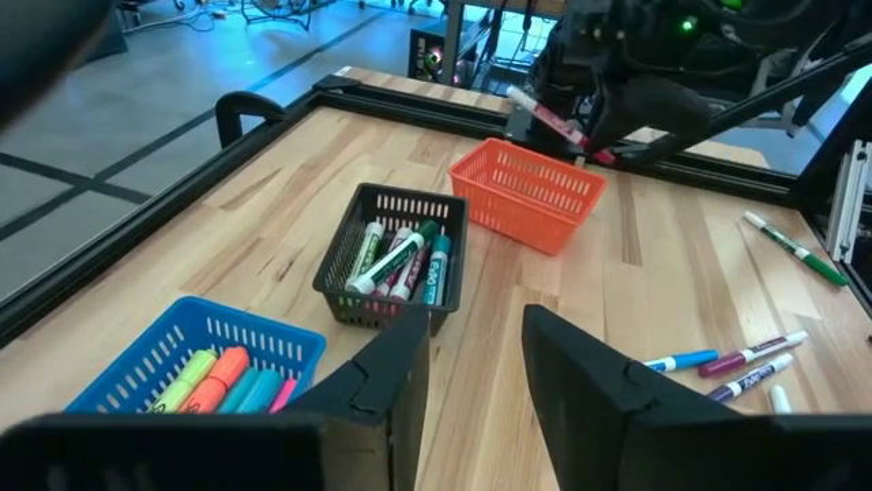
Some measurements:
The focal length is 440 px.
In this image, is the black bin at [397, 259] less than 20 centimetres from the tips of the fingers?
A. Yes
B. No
B
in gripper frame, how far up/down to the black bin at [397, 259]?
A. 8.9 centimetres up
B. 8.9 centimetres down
B
